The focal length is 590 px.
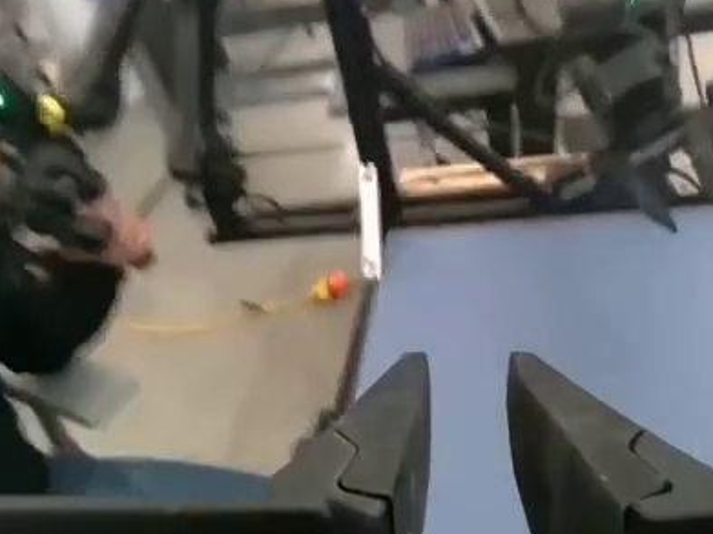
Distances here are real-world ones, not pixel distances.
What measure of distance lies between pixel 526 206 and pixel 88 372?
2.181ft

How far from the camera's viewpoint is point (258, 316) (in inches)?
83.35

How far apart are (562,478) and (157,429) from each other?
1.875 metres

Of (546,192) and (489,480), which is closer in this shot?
(489,480)

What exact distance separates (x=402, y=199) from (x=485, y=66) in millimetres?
416

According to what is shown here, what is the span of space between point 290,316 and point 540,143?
121.3 centimetres

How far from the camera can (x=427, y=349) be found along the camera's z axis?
2.092 ft

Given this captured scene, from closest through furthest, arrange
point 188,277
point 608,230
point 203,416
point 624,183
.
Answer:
point 624,183, point 608,230, point 203,416, point 188,277

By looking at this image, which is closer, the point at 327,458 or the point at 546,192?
the point at 327,458

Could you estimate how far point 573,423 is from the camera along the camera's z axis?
0.245 ft

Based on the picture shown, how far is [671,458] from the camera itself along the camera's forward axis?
0.206ft

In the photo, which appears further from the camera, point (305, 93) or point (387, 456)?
point (305, 93)

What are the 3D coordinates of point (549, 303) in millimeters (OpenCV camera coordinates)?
(222, 42, 654)

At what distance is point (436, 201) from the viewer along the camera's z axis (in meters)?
0.851

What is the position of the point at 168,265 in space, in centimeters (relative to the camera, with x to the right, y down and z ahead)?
(-76.8, -0.6, 252.4)

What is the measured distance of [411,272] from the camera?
0.753 m

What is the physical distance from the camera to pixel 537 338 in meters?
0.615

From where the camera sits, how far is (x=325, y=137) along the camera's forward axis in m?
3.245

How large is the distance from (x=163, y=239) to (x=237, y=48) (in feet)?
3.844

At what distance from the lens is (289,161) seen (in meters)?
3.081

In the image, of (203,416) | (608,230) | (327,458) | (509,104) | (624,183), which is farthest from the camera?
(203,416)

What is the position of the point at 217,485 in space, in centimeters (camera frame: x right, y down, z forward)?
(-20.3, 32.5, 88.8)

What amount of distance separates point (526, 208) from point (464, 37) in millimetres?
552
